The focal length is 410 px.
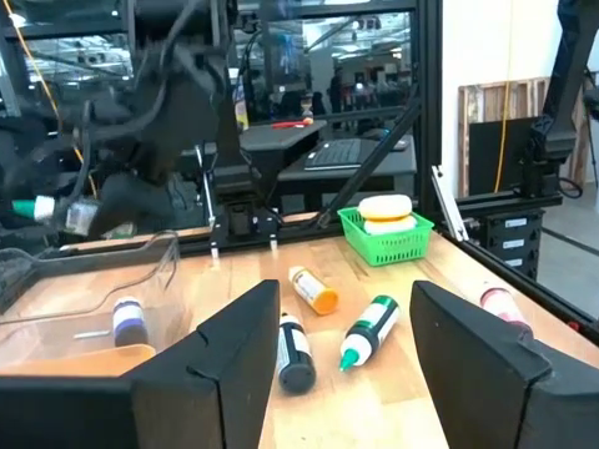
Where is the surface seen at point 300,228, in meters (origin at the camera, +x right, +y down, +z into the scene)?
(0.001, 0.008, 0.774)

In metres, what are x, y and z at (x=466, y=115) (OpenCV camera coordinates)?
(1.346, -0.882, 3.235)

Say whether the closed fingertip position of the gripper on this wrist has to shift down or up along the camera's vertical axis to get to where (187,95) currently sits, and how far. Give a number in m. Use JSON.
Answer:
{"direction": "up", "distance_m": 0.126}

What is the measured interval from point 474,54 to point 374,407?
10.959 ft

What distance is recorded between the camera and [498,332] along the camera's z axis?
7.4 cm

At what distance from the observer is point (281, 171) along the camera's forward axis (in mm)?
1085

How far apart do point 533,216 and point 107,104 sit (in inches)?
31.01

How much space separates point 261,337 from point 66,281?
73.4 cm

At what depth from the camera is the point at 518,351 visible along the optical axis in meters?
0.067

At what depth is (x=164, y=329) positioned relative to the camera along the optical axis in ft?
1.574

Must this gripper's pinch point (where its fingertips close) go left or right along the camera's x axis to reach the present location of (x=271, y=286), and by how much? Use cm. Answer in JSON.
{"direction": "left", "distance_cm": 1.9}

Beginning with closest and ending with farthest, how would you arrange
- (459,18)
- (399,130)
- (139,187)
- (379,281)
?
(139,187)
(379,281)
(399,130)
(459,18)

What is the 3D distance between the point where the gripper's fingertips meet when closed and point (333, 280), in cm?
49.4

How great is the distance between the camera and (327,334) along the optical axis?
0.464 meters

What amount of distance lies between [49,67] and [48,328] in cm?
358.8

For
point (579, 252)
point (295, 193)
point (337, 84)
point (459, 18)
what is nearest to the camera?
point (295, 193)

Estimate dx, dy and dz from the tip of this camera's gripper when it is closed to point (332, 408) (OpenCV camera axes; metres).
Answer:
(0.017, 0.143, 0.247)

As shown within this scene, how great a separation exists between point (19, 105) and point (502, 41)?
3.797 meters

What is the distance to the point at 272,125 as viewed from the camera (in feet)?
4.833

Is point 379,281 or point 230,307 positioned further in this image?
point 379,281

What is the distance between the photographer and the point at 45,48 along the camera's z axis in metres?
3.227

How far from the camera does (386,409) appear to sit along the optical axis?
347 mm

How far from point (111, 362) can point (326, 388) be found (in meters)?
0.196

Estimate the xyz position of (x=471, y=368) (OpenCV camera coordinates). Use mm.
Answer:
(32, 27, 73)

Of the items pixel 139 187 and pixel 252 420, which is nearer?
pixel 252 420

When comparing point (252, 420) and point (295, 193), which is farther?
point (295, 193)

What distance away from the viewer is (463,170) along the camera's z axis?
3.389 metres
